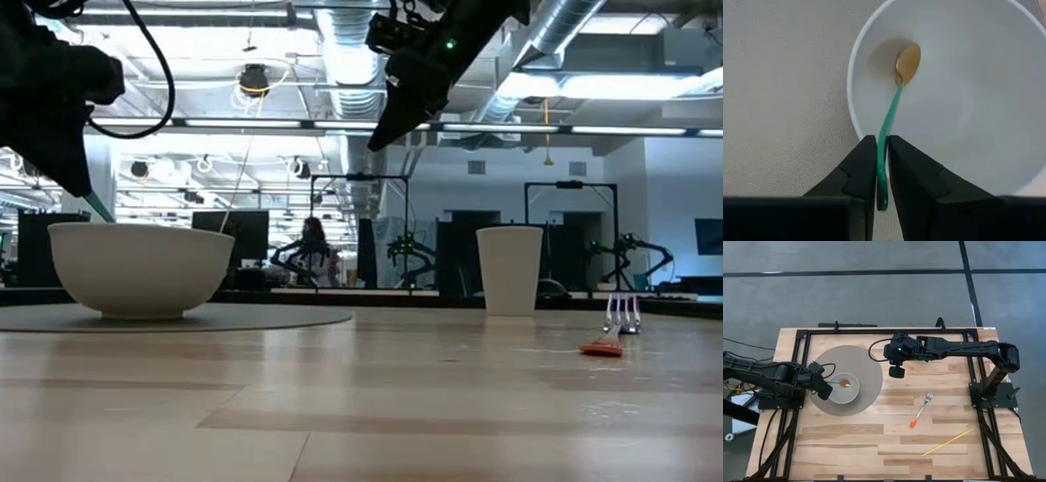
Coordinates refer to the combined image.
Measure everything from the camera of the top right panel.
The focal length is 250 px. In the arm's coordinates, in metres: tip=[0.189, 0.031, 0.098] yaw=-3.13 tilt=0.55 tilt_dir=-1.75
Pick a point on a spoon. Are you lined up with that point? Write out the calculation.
Spoon: pixel (906, 61)
Spot straight below the gripper: (858, 150)
Error right in the picture ≈ 0.041 m
Error up in the picture ≈ 0.077 m
Picture right, in the arm's axes = (cos(yaw), sin(yaw)) = (cos(-3.13), sin(-3.13)) = (-1.000, -0.012)
Picture up, in the arm's axes = (-sin(yaw), cos(yaw)) = (0.012, -1.000)
Move = error right * picture right + error up * picture up = 0.041 * (-1.000, -0.012) + 0.077 * (0.012, -1.000) = (-0.040, -0.077) m
New position = tip + move = (0.189, 0.031) + (-0.040, -0.077) = (0.149, -0.046) m
Distance to move = sqrt((-0.040)^2 + (-0.077)^2) = 0.087 m
Lined up (within 0.02 m)? 0.087 >= 0.02, so no
